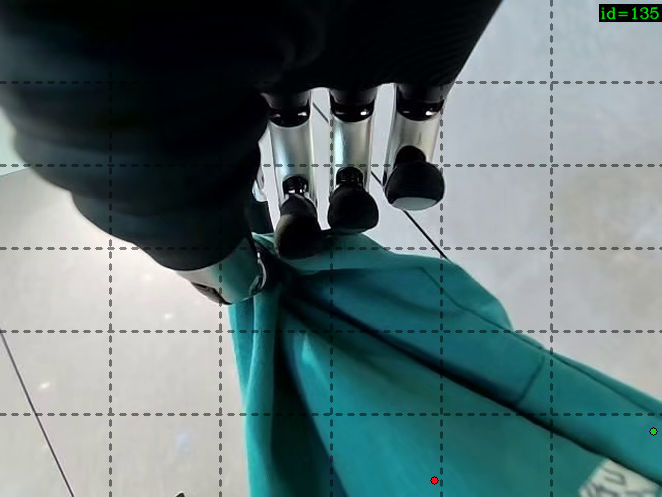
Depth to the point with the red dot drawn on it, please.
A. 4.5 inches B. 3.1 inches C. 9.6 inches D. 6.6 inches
B.
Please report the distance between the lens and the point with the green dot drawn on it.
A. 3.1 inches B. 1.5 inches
A.
